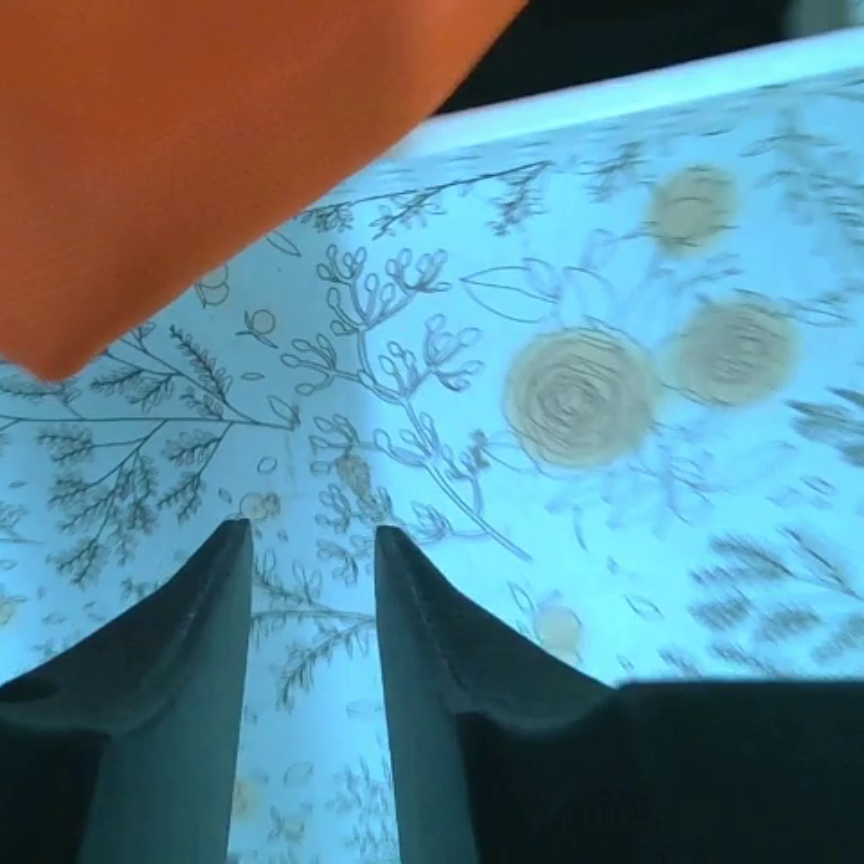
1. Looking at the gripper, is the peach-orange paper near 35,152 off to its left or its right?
left
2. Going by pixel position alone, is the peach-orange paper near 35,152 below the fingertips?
no
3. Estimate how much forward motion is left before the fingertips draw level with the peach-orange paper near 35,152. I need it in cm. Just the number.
4
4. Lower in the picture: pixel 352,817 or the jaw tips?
pixel 352,817
